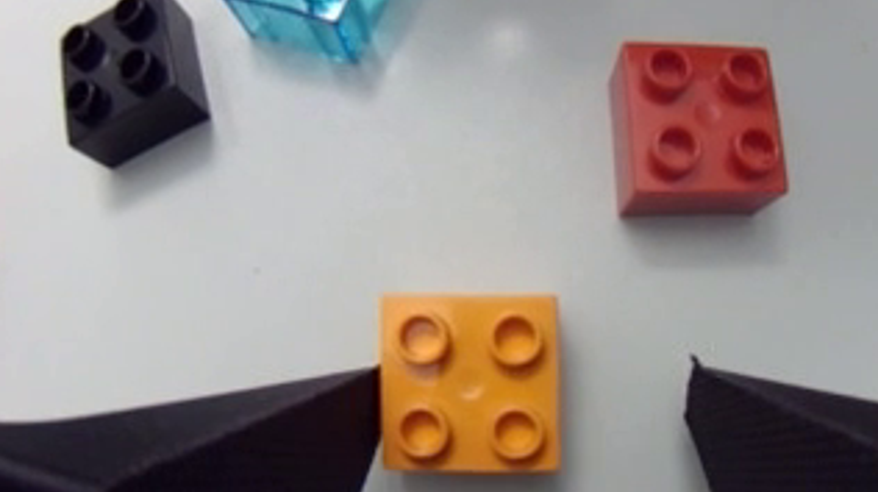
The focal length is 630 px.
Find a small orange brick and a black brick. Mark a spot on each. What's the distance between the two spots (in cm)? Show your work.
Small orange brick: at (470, 382), depth ~ 10.5 cm
Black brick: at (129, 70), depth ~ 11.5 cm
Difference across the image ~ 9.8 cm
Depth difference = 11.5 - 10.5 = 1.0 cm
Total distance = sqrt(difference across the image**2 + depth difference**2) = sqrt(9.8**2 + 1.0**2) = 9.9 cm
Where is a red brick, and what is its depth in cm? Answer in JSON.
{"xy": [698, 126], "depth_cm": 11.8}
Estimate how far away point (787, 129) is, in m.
0.138
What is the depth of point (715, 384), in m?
0.108
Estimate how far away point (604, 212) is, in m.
0.132
